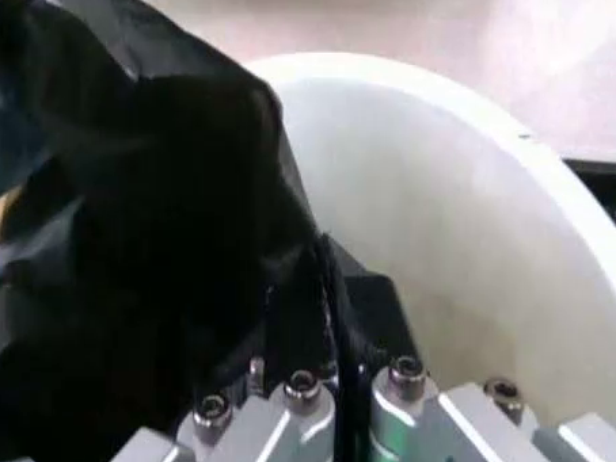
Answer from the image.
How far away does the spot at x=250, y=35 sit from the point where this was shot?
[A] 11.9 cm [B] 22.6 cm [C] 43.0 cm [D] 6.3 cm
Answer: [C]
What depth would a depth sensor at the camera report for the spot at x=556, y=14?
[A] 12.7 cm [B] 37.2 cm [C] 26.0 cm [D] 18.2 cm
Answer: [B]
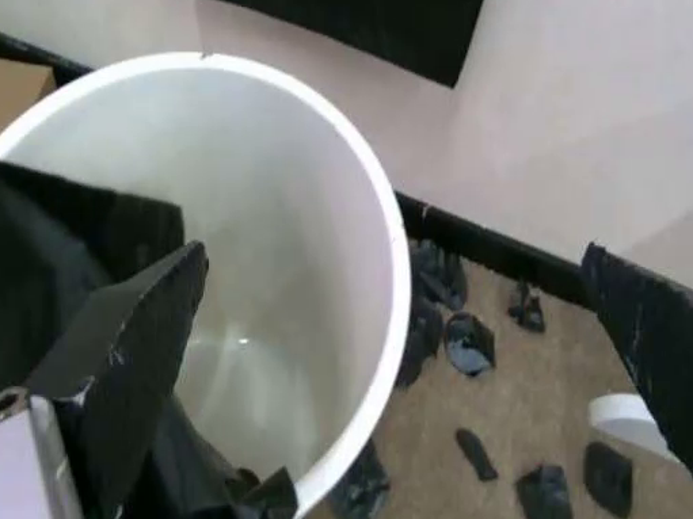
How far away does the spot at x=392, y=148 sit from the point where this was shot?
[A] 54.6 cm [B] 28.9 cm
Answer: [A]
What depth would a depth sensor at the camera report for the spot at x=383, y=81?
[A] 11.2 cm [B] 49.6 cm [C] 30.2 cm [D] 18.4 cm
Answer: [B]
